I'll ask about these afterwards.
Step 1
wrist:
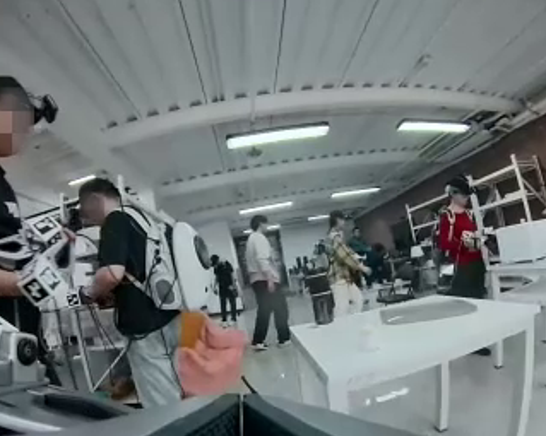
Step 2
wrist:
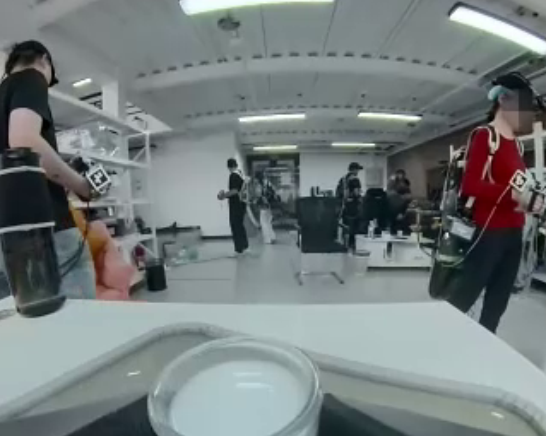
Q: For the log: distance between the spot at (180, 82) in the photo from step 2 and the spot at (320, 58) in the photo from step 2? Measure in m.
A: About 2.01 m.
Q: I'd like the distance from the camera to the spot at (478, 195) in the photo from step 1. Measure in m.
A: About 4.16 m.
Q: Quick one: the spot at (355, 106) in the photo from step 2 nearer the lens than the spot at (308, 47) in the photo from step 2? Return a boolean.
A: False
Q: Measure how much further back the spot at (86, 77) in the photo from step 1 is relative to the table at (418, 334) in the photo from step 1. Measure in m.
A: About 1.17 m.
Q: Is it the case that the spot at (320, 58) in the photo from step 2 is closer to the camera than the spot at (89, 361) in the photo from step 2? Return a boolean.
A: False
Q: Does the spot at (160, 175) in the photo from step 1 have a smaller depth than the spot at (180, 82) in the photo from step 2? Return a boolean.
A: False
